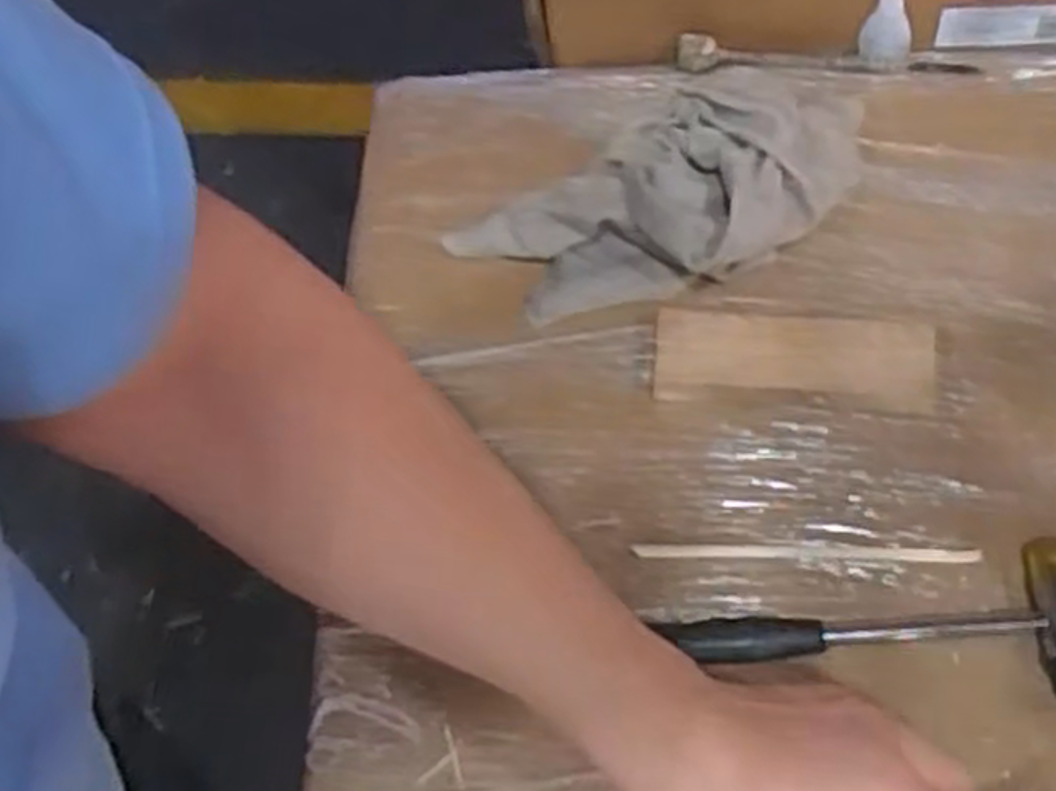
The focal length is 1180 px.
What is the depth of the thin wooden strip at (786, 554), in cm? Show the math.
Opposite edges: (630, 548), (984, 557)
True size ~ 19.4 cm
Apparent size = sqrt((984 - 630)**2 + (557 - 548)**2) = 354 px
Distance = focal length * true size / apparent size = 1180 * 19.4 / 354 = 64.7 cm
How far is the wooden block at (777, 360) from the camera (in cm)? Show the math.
Opposite edges: (653, 351), (936, 369)
True size ~ 16.7 cm
Apparent size = sqrt((936 - 653)**2 + (369 - 351)**2) = 284 px
Distance = focal length * true size / apparent size = 1180 * 16.7 / 284 = 69.4 cm
